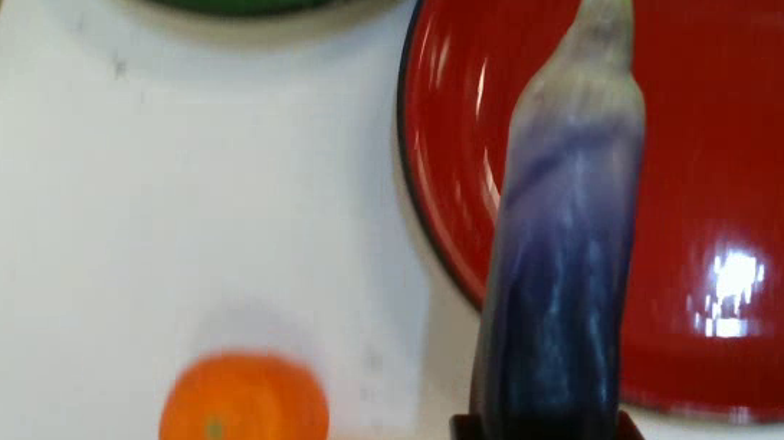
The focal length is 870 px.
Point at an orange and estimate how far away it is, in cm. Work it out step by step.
Position in the image: (243, 423)
Edge pixels: (161, 418), (329, 427)
Span in pixels = sqrt((329 - 161)**2 + (427 - 418)**2) = 168 px
Physical span ~ 6.6 cm
Depth = focal length * physical span / span in pixels = 870 * 6.6 / 168 = 34.2 cm
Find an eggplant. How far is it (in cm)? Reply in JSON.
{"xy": [561, 281], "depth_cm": 15.4}
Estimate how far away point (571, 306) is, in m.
0.154
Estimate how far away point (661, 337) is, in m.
0.332
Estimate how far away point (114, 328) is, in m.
0.383
